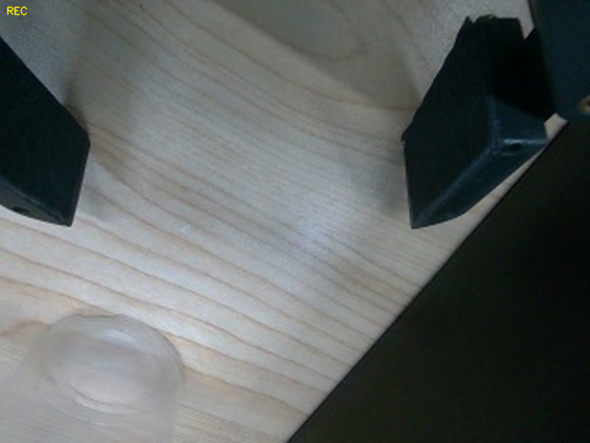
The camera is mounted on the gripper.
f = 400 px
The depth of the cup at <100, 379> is 109 mm.
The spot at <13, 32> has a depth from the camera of 88 mm.
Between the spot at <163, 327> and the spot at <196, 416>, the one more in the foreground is the spot at <163, 327>.
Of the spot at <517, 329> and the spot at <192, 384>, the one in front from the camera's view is the spot at <517, 329>.
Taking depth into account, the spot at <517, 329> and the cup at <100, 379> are 105 mm apart.
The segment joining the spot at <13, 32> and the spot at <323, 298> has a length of 104 mm.
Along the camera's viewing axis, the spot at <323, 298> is 125 mm out.
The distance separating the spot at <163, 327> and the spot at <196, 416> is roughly 44 mm.
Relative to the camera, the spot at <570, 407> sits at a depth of 69 mm.
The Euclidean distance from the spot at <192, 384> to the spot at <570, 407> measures 113 mm.
